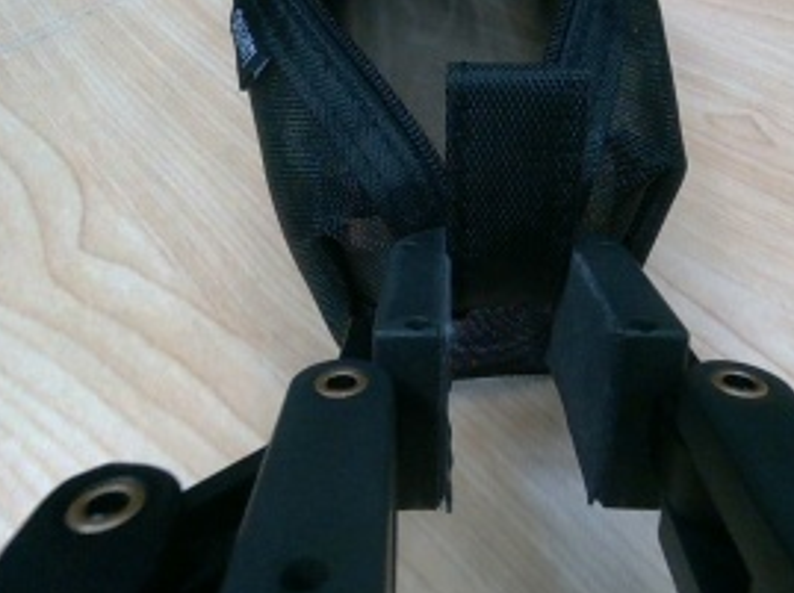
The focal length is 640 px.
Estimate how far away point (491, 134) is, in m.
0.082
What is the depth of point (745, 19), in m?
0.232
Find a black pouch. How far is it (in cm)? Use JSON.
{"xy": [494, 146], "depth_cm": 8.3}
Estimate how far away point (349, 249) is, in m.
0.104
